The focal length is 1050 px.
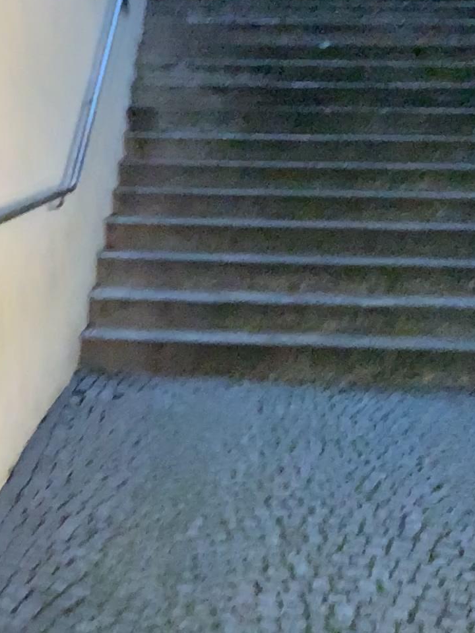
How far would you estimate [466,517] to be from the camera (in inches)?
124

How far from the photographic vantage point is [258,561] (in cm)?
278

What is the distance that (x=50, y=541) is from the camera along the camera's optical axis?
2810 mm

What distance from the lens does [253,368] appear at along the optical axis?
15.2ft

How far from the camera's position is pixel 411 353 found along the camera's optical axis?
4799 mm

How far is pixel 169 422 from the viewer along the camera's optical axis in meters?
3.94

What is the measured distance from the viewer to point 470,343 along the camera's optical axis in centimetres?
486

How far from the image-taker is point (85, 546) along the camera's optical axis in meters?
2.80

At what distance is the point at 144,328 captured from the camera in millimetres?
4851

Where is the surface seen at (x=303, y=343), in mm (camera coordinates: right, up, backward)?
(298, -126, -4813)
